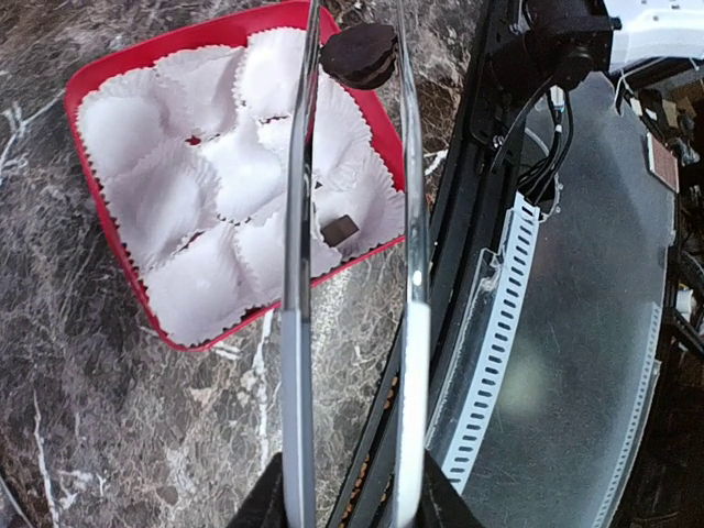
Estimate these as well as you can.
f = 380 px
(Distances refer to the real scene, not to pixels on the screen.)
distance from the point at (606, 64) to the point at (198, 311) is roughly 14.8 in
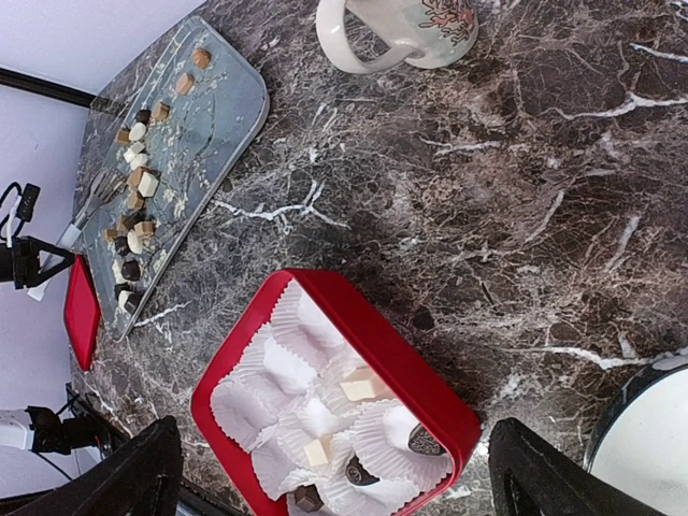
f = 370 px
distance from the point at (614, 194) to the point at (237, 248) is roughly 13.0 in
